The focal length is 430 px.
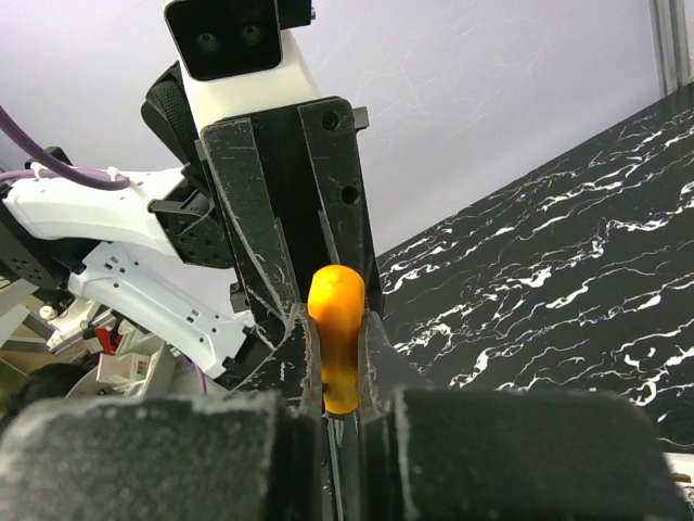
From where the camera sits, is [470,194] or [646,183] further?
[470,194]

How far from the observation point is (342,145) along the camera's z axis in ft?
0.60

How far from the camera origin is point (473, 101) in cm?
70.1

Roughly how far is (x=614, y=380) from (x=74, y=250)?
562 mm

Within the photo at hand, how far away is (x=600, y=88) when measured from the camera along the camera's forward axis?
2.334 ft

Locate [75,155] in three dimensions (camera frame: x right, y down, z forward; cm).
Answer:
(-44.9, -17.8, 68.4)

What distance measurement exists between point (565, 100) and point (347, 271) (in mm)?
754

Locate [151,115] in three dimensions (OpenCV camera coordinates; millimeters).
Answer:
(-125, -93, 264)

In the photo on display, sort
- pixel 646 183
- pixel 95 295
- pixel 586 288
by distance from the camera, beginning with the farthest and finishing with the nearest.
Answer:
pixel 646 183, pixel 586 288, pixel 95 295

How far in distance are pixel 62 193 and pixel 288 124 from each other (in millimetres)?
275

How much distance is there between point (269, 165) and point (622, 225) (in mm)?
524

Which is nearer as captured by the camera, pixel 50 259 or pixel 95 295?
pixel 50 259

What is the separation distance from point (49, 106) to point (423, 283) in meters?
0.64

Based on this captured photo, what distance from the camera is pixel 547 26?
2.138 ft

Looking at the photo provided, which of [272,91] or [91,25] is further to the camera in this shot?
[91,25]

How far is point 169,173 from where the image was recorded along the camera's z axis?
0.34m

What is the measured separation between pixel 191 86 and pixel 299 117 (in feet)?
0.17

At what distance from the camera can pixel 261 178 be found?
0.17 m

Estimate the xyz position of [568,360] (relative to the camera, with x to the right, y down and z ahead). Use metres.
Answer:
(0.232, 0.102, 0.451)

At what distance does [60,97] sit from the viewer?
0.64m

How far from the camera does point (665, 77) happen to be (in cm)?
70.4

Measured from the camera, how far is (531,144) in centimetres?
74.8

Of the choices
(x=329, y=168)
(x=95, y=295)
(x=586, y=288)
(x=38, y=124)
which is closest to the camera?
(x=329, y=168)
